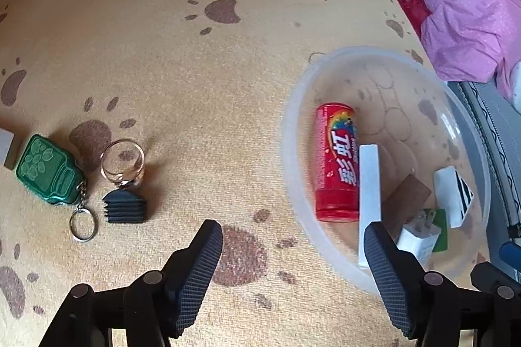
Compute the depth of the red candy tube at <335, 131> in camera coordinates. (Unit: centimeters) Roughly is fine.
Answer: 20cm
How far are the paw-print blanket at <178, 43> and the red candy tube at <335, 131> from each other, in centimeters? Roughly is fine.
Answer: 16cm
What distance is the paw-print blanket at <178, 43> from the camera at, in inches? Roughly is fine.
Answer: 9in
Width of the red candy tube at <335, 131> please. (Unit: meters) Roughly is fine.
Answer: 0.03m
